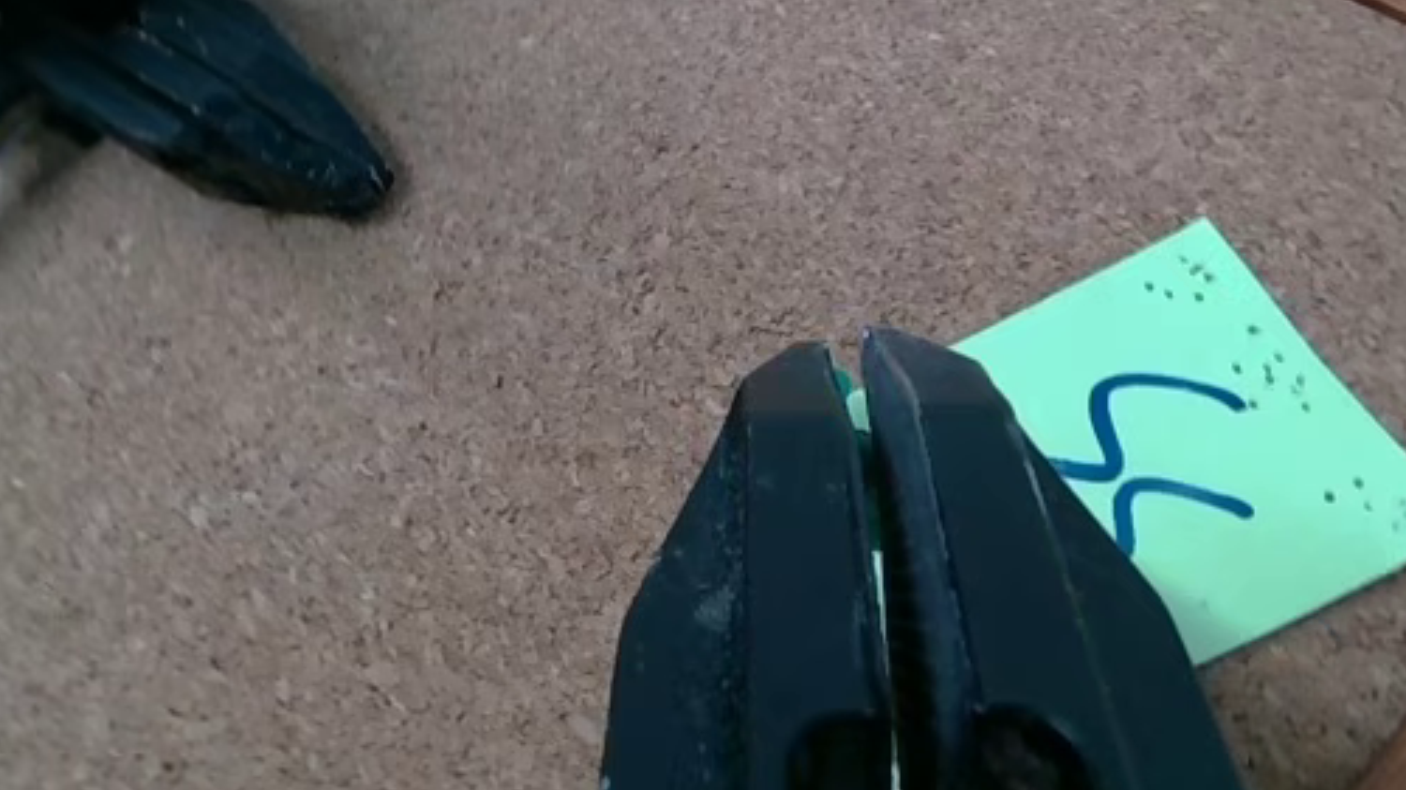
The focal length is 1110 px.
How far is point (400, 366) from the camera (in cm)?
17.8
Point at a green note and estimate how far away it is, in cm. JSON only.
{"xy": [1165, 372], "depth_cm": 14.9}
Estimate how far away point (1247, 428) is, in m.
0.142
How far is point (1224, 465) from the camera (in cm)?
14.0
